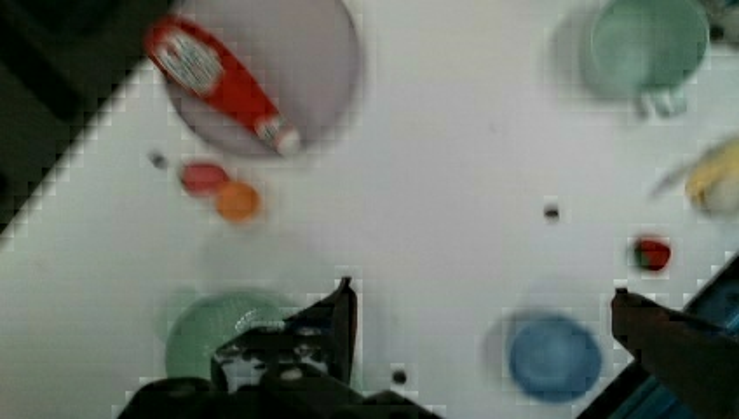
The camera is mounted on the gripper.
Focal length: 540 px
(1) I'm wondering how far the point at (309,397) is from the point at (713,330).
A: 2.0 inches
B: 3.9 inches
Solution: B
(2) How far is it from the point at (321,322) over to the point at (673,348)?
A: 3.5 inches
B: 7.7 inches
Solution: A
(3) The point at (210,398) — depth?
A: 5.6 inches
B: 3.6 inches
C: 8.6 inches
D: 13.3 inches
Solution: B
(4) From where this photo was taken, how far away is the point at (309,397)?
A: 2.4 inches
B: 1.6 inches
C: 1.1 inches
D: 3.7 inches
Solution: D
